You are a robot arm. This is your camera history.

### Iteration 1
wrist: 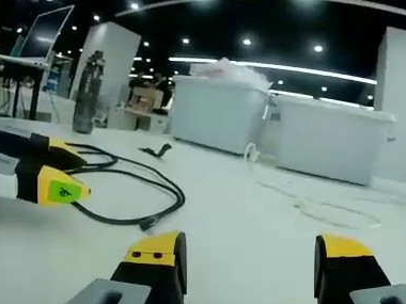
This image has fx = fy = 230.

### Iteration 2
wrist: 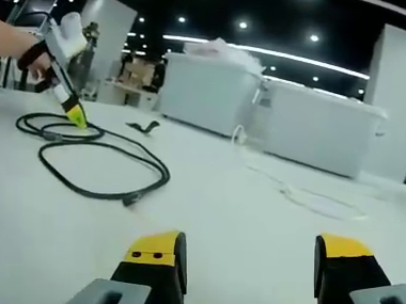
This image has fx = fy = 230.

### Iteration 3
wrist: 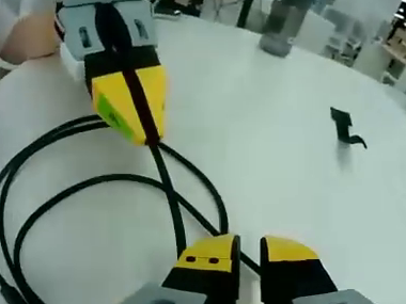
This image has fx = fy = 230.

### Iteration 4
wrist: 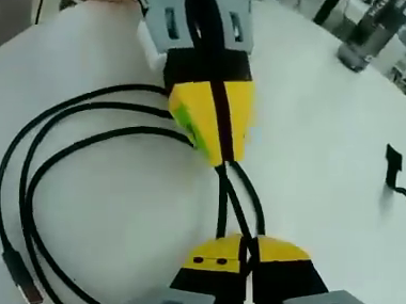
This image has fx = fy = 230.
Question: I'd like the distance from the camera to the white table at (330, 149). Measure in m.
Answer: roughly 0.21 m

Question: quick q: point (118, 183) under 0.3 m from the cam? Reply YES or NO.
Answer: YES

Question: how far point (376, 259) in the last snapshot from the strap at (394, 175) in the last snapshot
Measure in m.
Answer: roughly 0.14 m

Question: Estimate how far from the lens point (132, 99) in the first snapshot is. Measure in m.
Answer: roughly 4.66 m

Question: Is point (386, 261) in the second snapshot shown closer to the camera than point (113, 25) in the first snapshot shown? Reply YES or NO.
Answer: YES

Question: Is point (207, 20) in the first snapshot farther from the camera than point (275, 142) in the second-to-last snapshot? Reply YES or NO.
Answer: YES

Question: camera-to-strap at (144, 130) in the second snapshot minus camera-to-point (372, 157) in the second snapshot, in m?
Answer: roughly -1.61 m

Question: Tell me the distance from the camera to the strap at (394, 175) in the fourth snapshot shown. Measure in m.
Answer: roughly 0.22 m

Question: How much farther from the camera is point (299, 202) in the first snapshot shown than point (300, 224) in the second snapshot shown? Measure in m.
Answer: 0.12 m

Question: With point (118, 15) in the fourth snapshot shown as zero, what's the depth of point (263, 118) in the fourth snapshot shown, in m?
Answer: roughly -0.03 m

